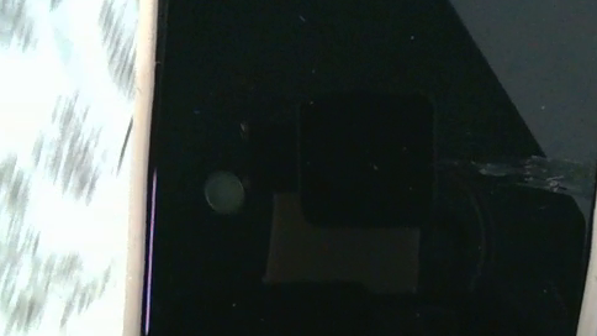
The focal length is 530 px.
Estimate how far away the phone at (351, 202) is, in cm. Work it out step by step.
Actual size: about 7.3 cm
Edge pixels: (134, 198), (579, 207)
Size in pixels = sqrt((579 - 134)^2 + (207 - 198)^2) = 445 px
Distance from the camera = focal length * actual size / size in pixels = 530 * 7.3 / 445 = 8.7 cm
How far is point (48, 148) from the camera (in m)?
0.098
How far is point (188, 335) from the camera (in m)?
0.088
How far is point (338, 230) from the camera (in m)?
0.087
